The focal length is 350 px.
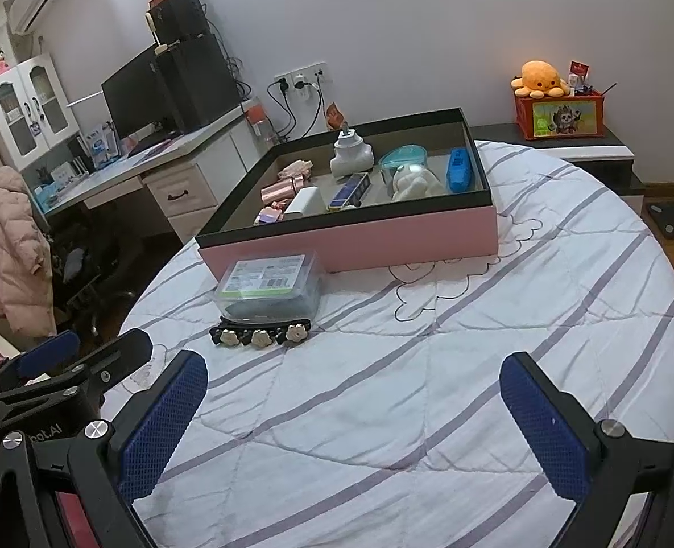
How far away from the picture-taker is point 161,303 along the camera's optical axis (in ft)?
1.209

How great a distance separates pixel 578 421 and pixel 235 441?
20.7 cm

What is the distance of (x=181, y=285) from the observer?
0.384 m

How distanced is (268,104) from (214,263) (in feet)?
4.423

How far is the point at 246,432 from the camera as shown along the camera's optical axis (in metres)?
0.215

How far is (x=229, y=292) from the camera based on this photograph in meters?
0.293

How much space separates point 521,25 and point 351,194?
1.212 metres

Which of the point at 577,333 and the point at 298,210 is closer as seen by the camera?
the point at 577,333

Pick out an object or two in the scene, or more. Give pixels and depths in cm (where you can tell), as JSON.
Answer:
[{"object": "orange plush", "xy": [540, 79], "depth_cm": 90.2}, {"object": "pink box", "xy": [358, 244], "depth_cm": 29.4}, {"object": "white diffuser", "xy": [350, 153], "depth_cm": 43.4}, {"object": "pink coat", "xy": [14, 253]}, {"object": "clear plastic case", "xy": [270, 290]}, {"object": "black hair clip", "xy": [261, 333], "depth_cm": 27.1}]

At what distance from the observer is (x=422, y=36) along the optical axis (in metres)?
1.092

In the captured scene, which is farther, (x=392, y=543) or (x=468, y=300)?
(x=468, y=300)

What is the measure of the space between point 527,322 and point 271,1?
4.988ft

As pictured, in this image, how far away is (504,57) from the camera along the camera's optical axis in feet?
3.435

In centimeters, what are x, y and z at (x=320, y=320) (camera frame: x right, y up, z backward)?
(-1.3, -3.7, -27.9)

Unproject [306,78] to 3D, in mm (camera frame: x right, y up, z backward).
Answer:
(-138, 830, -1328)

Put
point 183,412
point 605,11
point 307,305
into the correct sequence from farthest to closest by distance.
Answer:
point 605,11 → point 307,305 → point 183,412

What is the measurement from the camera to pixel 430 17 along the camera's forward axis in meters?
1.028

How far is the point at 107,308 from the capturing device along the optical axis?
1.849m
